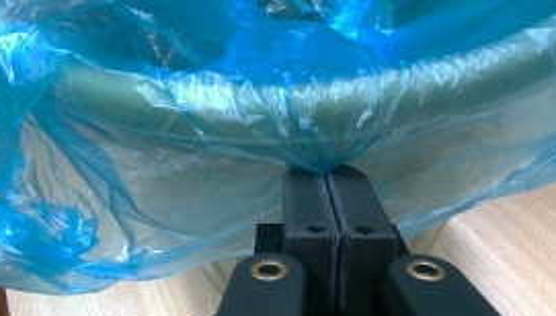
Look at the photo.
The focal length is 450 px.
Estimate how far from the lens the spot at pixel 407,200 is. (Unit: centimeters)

14.5 centimeters

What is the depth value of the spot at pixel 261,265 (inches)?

2.9 inches

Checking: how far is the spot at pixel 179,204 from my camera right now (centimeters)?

12.3 centimeters

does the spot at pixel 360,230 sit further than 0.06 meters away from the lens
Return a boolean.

true

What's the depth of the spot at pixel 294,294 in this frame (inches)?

2.6 inches

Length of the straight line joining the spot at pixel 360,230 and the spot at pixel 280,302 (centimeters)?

2.2 centimeters

